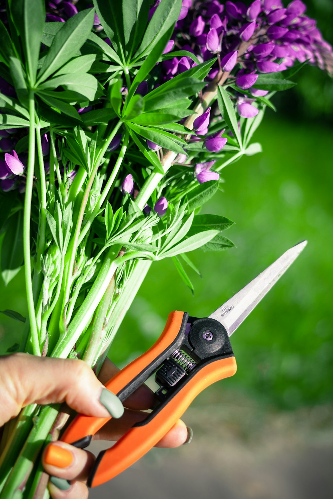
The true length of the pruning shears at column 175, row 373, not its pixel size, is 18.2 cm.
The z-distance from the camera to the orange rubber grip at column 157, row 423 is 31.5 cm.
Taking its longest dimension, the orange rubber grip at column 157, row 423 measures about 10.2 cm.
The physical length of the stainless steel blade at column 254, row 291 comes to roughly 7.0 cm.
